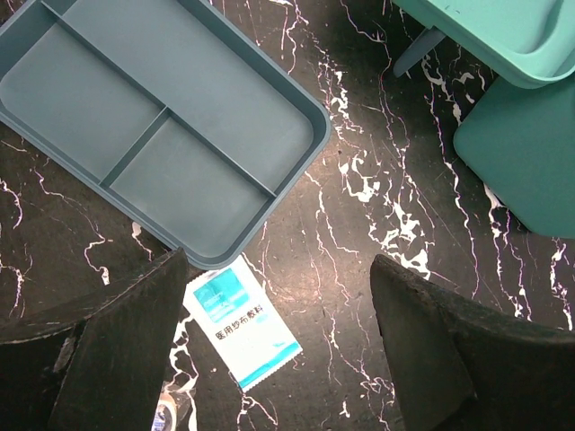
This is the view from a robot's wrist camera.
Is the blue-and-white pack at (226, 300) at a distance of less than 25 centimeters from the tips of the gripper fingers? Yep
